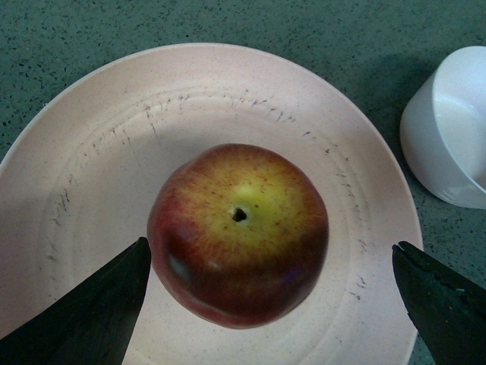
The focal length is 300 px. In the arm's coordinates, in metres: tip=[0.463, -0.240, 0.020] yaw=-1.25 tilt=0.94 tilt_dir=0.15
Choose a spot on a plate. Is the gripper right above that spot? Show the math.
Plate: pixel (85, 171)
Spot straight below the gripper: (268, 251)
Offset right in the image ~ -0.080 m
Offset up in the image ~ 0.050 m
Image right, in the arm's axes = (cos(yaw), sin(yaw)) = (cos(-1.25), sin(-1.25)) = (0.315, -0.949)
Image up, in the arm's axes = (-sin(yaw), cos(yaw)) = (0.949, 0.315)
Move = offset right * image right + offset up * image up = -0.080 * (0.315, -0.949) + 0.050 * (0.949, 0.315) = (0.022, 0.092) m
New position = tip + move = (0.463, -0.240) + (0.022, 0.092) = (0.485, -0.148) m
Length of the move = sqrt(0.022**2 + 0.092**2) = 0.095 m
Lined up (within 0.02 m)? 0.095 >= 0.02, so no
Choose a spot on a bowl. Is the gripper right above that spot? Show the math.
Bowl: pixel (451, 175)
Spot straight below the gripper: (268, 251)
Offset right in the image ~ 0.131 m
Offset up in the image ~ 0.060 m
Image right, in the arm's axes = (cos(yaw), sin(yaw)) = (cos(-1.25), sin(-1.25)) = (0.315, -0.949)
Image up, in the arm's axes = (-sin(yaw), cos(yaw)) = (0.949, 0.315)
Move = offset right * image right + offset up * image up = 0.131 * (0.315, -0.949) + 0.060 * (0.949, 0.315) = (0.098, -0.105) m
New position = tip + move = (0.463, -0.240) + (0.098, -0.105) = (0.561, -0.345) m
Length of the move = sqrt(0.098**2 + (-0.105)**2) = 0.144 m
Lined up (within 0.02 m)? 0.144 >= 0.02, so no
